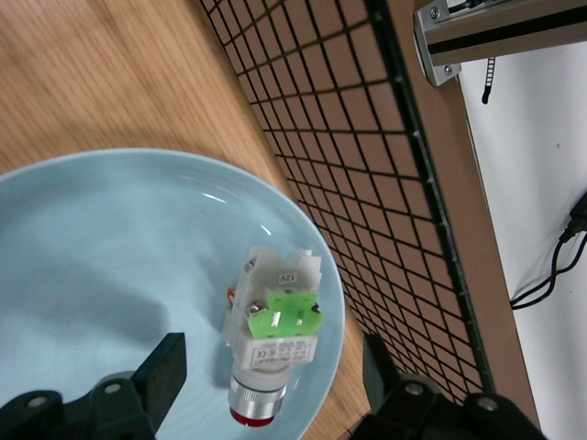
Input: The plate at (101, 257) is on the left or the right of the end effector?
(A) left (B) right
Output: (A) left
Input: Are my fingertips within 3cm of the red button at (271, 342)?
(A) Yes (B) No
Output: (A) Yes
